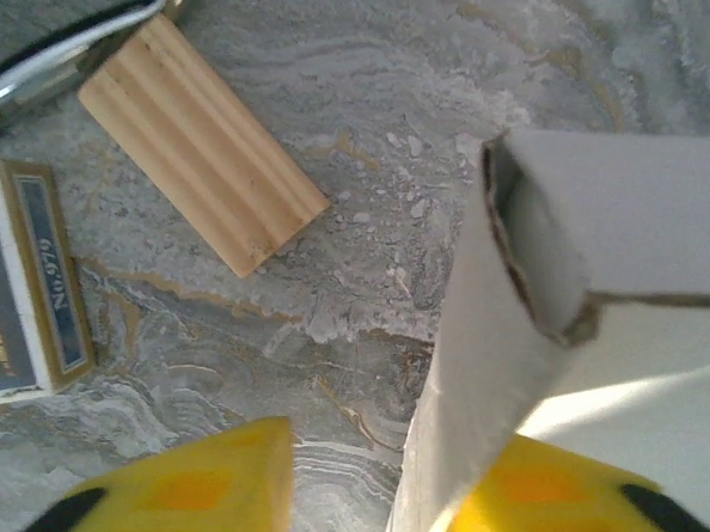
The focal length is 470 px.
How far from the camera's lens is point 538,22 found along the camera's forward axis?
0.123 meters

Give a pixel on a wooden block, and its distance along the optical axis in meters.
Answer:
(202, 145), 0.112 meters

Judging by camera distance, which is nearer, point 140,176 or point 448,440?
point 448,440

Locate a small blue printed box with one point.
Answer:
[17, 282]

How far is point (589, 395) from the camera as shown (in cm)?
11.8

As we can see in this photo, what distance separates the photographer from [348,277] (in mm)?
132

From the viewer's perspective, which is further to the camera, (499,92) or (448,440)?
(499,92)

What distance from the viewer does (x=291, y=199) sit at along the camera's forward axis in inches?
4.49

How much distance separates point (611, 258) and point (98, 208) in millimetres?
129

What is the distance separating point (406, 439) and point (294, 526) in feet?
0.145

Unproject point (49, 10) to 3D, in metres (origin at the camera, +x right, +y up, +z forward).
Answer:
(-0.079, 0.067, 0.120)

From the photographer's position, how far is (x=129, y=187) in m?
0.128

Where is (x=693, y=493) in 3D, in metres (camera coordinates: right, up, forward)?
(0.101, -0.067, 0.139)

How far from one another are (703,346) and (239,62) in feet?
0.441

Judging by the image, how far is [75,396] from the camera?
13.6 cm

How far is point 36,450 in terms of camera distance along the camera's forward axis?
13.8cm

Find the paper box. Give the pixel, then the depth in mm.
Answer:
[635, 216], 104 mm

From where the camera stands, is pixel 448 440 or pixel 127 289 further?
pixel 127 289

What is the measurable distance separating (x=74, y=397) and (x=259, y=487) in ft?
0.307

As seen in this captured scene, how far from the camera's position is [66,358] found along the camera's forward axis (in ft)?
0.398
